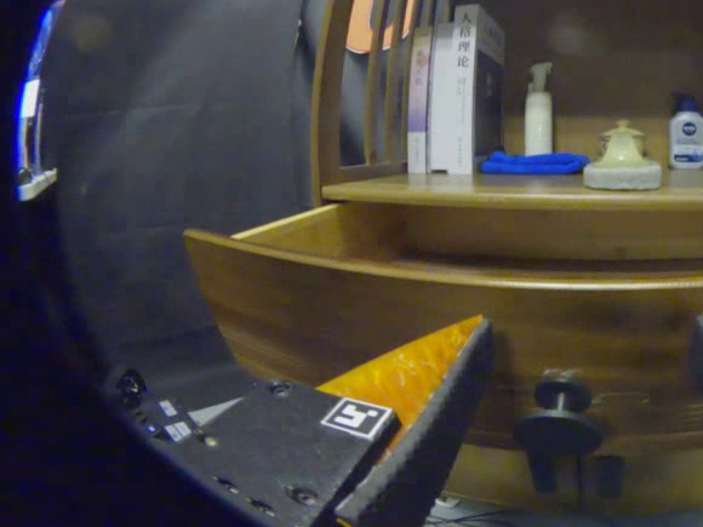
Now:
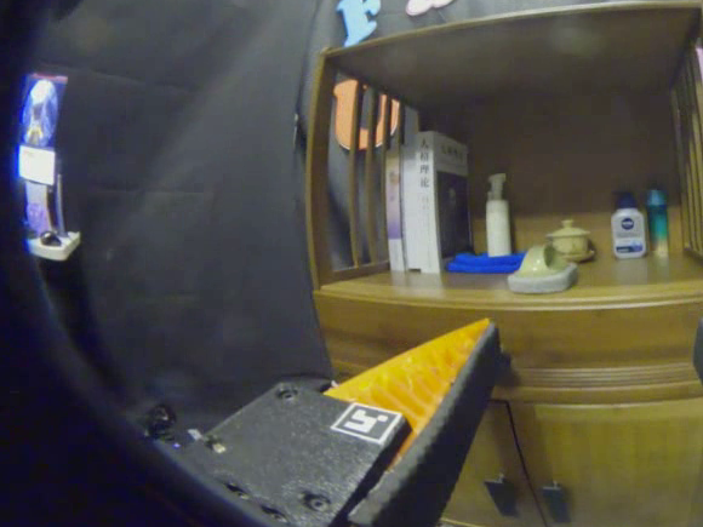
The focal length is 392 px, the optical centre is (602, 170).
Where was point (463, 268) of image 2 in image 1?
[501, 168]
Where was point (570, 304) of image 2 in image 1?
[673, 198]
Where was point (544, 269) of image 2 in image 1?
[636, 159]
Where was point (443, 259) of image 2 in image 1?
[475, 157]
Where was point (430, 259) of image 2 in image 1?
[461, 157]
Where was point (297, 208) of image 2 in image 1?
[291, 121]
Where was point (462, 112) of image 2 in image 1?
out of view
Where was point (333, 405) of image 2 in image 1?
on the gripper
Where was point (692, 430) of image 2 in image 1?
out of view
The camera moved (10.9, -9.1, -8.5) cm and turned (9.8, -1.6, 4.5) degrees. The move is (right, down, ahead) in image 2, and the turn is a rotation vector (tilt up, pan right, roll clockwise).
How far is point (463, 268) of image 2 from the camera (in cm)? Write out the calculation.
Match in image 1: (501, 168)
Lens distortion: too large to triangulate
Depth by eye ≈ 59.8 cm
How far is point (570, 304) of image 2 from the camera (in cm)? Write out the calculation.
Match in image 1: (673, 198)
Lens distortion: too large to triangulate
Depth by eye ≈ 40.2 cm
